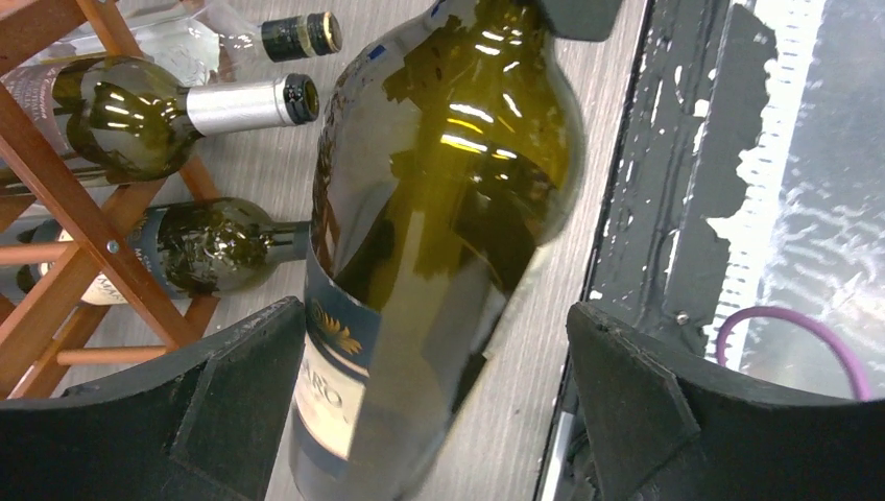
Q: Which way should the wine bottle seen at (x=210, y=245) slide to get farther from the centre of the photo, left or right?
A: left
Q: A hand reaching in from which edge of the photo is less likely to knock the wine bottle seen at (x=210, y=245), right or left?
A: right
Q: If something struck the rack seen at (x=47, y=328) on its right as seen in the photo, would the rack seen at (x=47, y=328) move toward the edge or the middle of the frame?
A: the edge
